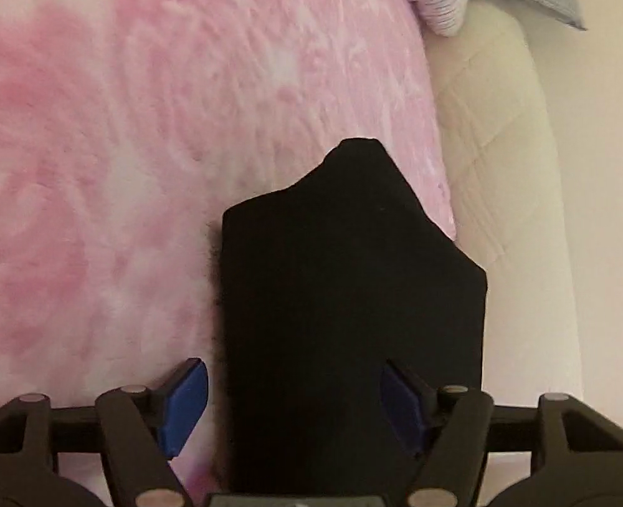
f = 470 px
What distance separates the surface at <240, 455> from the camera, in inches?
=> 6.7 inches
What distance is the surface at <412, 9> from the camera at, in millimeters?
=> 848 millimeters
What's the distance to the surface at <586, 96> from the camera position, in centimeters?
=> 84.9 centimeters
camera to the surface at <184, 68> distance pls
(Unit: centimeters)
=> 17.9 centimeters
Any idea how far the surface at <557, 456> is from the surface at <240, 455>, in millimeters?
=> 133 millimeters
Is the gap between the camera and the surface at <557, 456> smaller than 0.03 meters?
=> nope
